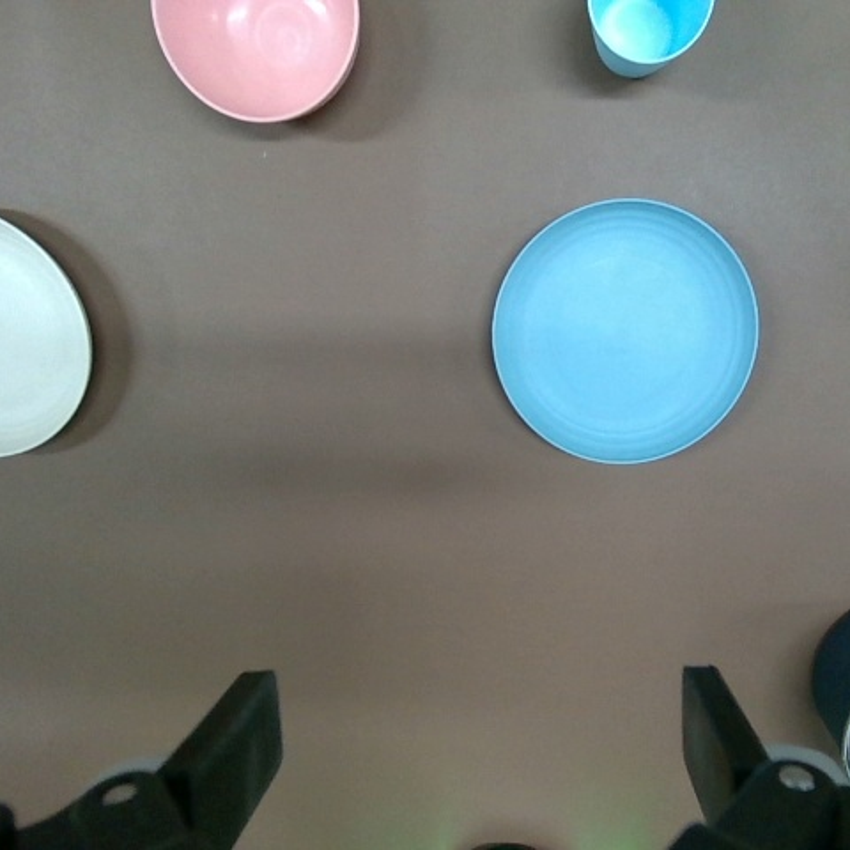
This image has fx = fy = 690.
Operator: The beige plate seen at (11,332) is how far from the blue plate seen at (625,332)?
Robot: 0.485 m.
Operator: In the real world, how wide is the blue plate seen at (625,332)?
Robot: 0.204 m.
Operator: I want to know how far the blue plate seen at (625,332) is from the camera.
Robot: 0.537 m.
